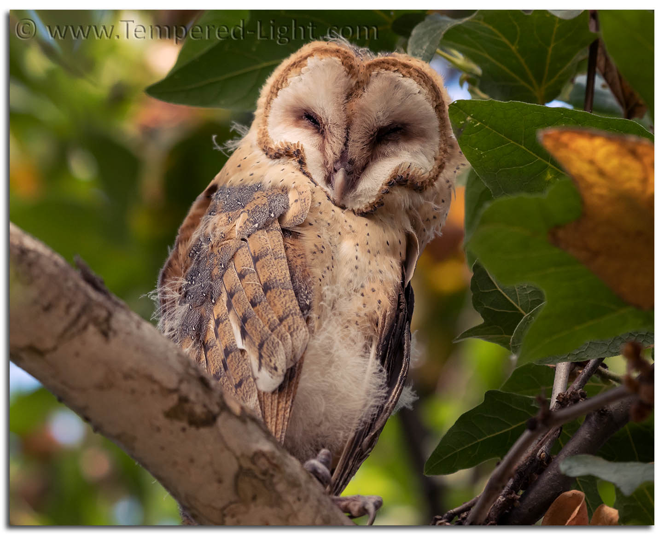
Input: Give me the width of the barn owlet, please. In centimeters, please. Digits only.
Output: 17.6
